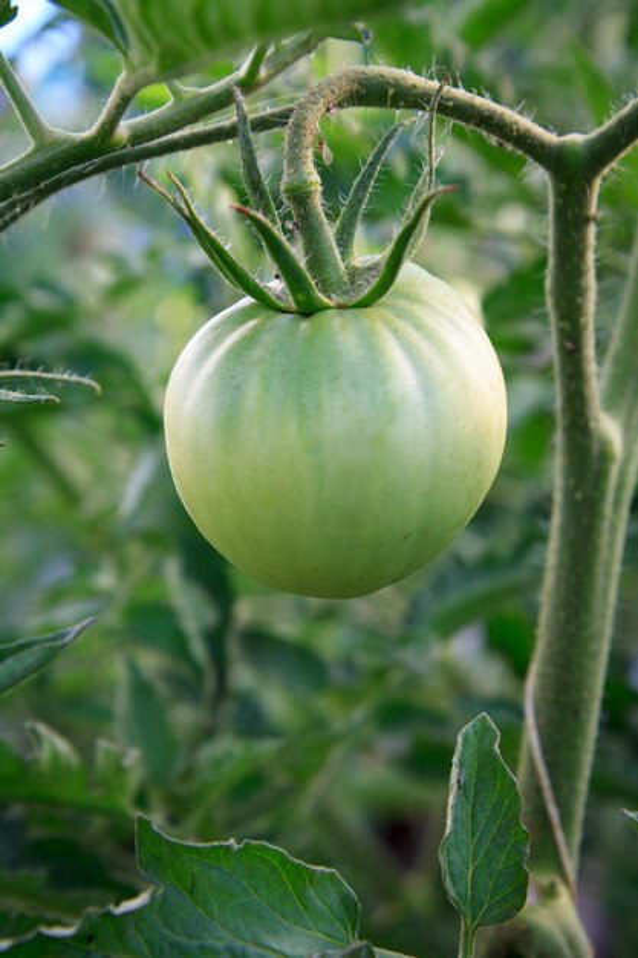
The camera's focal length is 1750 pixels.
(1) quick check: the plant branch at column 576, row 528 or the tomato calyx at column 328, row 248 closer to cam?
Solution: The tomato calyx.
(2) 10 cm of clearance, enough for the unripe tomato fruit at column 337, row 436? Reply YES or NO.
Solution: YES.
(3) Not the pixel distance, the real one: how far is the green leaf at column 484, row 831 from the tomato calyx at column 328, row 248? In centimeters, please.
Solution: 11.7 cm.
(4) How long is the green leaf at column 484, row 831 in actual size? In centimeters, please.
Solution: 4.0 cm.
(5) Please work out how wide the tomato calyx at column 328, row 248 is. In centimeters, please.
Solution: 4.5 cm.
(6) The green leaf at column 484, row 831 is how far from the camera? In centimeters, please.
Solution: 33.6 cm.
